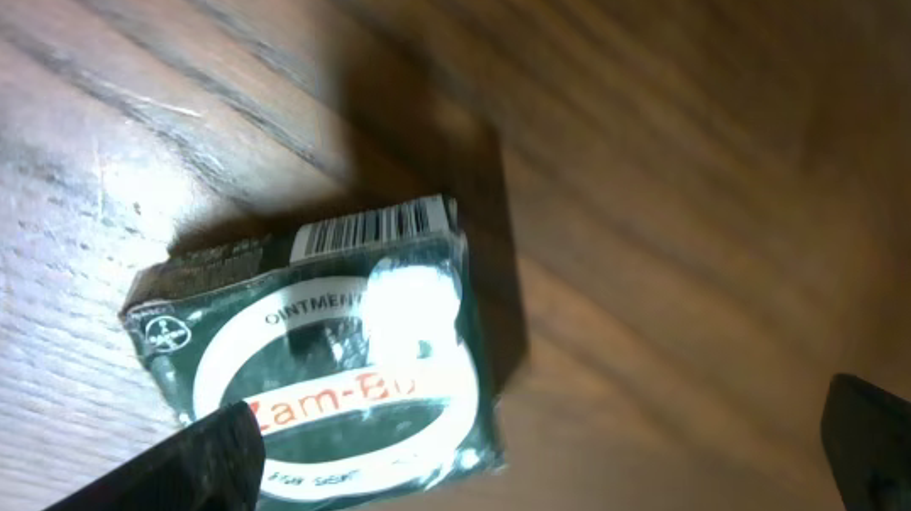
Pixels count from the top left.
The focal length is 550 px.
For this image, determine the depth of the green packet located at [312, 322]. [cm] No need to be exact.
10 cm
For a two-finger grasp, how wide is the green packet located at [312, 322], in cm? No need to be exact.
6 cm
